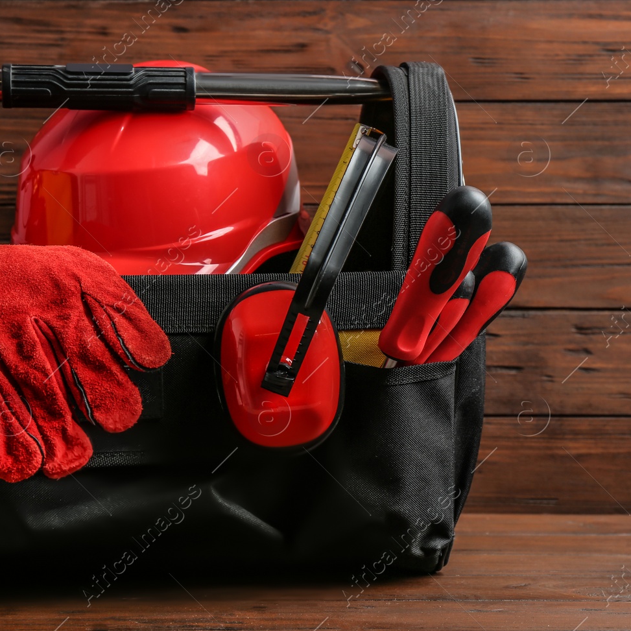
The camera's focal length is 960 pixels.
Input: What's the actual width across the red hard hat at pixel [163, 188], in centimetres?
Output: 21.4 cm
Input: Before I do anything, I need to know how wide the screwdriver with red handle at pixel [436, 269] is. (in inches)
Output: 1.4 in
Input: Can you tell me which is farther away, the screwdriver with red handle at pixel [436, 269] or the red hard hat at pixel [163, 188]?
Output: the red hard hat
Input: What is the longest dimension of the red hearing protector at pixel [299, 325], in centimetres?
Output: 21.7 cm
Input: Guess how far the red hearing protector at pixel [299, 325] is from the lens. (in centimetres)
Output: 62.3 cm
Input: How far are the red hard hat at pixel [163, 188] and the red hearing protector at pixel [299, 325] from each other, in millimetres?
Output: 183 mm
